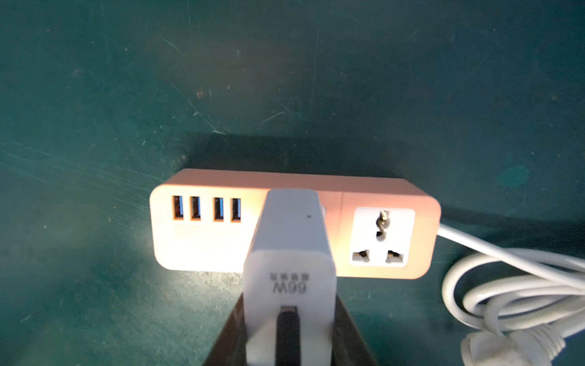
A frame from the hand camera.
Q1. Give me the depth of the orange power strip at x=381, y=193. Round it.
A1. 0.13 m

